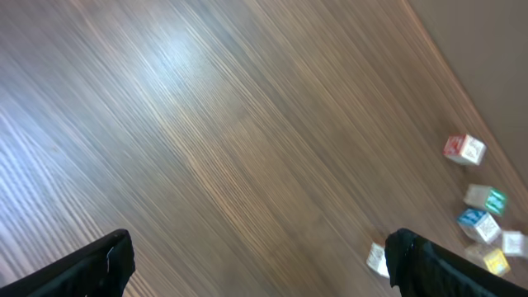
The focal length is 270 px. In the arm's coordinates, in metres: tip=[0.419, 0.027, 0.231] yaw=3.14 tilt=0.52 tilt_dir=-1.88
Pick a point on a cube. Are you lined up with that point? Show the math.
Cube: pixel (464, 148)
Where the gripper would land: (230, 183)
Error right in the image ≈ 0.308 m
Error up in the image ≈ 0.047 m
Image right, in the arm's axes = (cos(yaw), sin(yaw)) = (cos(3.14), sin(3.14)) = (-1.000, 0.002)
Image up, in the arm's axes = (-sin(yaw), cos(yaw)) = (-0.002, -1.000)
Move = error right × image right + error up × image up = 0.308 × (-1.000, 0.002) + 0.047 × (-0.002, -1.000) = (-0.308, -0.046) m
New position = tip + move = (0.419, 0.027) + (-0.308, -0.046) = (0.111, -0.019) m
Distance to move = √((-0.308)² + (-0.046)²) = 0.311 m
Lined up (within 0.02 m)? 0.311 ≥ 0.02, so no
